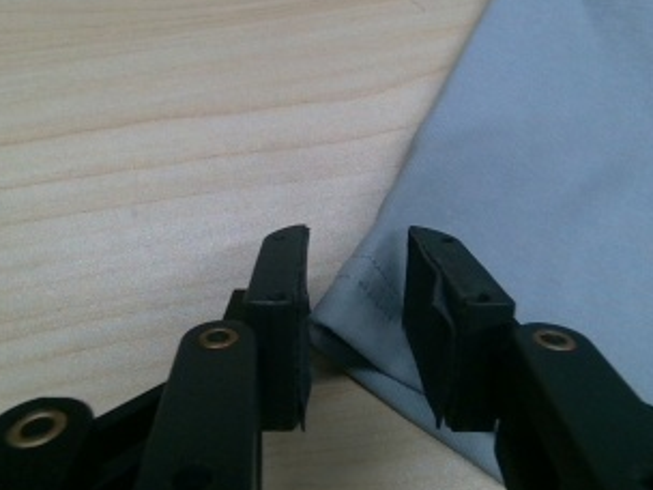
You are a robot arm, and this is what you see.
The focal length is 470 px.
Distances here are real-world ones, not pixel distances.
the point at (228, 56) distance from the point at (520, 396)	123 mm
the point at (520, 396) depth	66 mm
distance camera to the point at (5, 194)	119 mm
